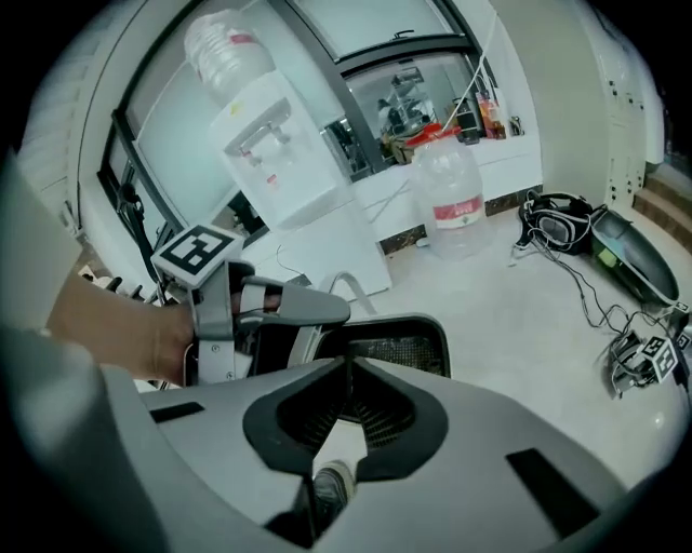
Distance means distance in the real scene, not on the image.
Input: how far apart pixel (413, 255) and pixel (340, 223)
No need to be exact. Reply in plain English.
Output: Approximately 455 mm.
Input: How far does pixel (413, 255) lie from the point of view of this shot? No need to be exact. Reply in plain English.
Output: About 784 mm from the camera.
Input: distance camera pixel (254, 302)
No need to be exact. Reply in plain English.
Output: Looks like 122 mm.
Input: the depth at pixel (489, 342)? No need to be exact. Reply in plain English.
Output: The depth is 349 mm.
